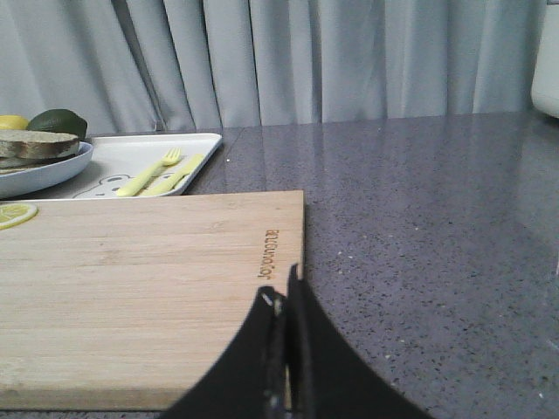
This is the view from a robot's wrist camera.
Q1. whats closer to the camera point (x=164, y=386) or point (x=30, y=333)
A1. point (x=164, y=386)

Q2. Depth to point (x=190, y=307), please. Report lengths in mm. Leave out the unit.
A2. 255

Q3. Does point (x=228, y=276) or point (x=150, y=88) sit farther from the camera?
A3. point (x=150, y=88)

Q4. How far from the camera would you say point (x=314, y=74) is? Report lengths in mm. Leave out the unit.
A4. 736

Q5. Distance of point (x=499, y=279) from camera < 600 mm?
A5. Yes

